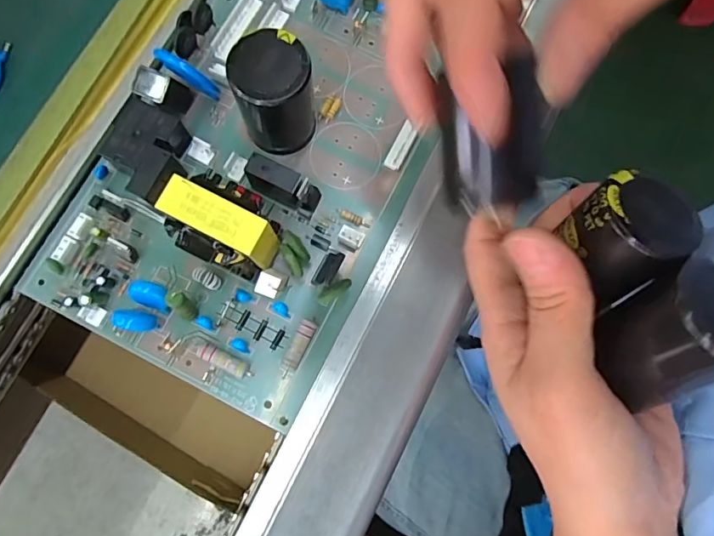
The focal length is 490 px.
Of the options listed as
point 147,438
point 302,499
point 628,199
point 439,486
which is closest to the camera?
point 628,199

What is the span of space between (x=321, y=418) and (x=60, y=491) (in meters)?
0.208

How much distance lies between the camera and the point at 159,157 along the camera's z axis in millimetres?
213

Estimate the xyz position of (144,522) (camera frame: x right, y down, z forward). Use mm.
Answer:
(-132, 159, 305)

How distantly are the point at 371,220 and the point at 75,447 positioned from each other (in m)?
0.241

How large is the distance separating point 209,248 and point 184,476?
0.167 metres

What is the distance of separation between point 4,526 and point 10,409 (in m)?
0.069

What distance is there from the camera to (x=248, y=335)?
226mm

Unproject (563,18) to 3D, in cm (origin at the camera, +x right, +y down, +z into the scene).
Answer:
(6.4, -7.8, 15.1)

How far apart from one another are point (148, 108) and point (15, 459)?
0.805 ft

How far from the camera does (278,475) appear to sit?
0.212 meters

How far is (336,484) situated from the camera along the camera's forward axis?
0.204m

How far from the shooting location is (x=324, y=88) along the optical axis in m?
0.250

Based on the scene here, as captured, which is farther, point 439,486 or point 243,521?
point 439,486

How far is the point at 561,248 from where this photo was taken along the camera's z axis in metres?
0.158

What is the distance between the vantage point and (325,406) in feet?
0.693

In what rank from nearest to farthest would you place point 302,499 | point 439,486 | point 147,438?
point 302,499, point 147,438, point 439,486

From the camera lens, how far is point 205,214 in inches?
7.37

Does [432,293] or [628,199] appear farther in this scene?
[432,293]

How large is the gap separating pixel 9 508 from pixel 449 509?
0.941 ft

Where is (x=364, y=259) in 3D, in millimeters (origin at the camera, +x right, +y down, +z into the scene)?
(4, -4, 234)

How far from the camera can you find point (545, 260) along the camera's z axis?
0.158 meters

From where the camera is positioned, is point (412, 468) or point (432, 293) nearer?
point (432, 293)
